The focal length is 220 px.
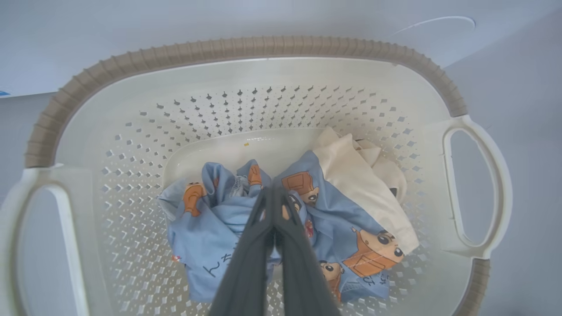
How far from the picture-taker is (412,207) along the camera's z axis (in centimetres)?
21.4

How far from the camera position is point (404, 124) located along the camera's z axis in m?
0.205

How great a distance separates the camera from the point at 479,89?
351 millimetres

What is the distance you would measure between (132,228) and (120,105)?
0.366 ft

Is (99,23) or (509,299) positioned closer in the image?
(99,23)

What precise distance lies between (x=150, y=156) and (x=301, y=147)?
6.47 inches

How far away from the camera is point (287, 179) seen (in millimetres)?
235

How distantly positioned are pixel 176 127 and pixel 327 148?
14.5cm

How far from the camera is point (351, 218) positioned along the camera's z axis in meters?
0.186

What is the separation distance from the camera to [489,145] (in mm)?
149

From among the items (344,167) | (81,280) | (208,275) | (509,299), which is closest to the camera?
(81,280)

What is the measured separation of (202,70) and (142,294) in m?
0.186

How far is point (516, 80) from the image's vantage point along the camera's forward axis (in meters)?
0.375

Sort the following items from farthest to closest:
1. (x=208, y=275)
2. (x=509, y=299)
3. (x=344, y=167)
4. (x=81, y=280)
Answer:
1. (x=509, y=299)
2. (x=344, y=167)
3. (x=208, y=275)
4. (x=81, y=280)

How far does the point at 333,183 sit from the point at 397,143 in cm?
8.4

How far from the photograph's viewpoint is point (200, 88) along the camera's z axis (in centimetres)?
15.4

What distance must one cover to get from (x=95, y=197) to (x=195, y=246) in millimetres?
75

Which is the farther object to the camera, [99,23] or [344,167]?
[344,167]

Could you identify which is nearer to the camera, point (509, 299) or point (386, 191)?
point (386, 191)

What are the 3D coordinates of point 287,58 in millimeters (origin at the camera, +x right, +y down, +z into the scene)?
(6, -63, 143)

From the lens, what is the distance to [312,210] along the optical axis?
0.216 meters

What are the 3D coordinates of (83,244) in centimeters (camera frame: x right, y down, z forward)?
(-12.2, 5.8, 12.9)

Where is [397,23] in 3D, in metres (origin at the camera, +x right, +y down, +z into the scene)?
(0.102, -0.111, 0.181)
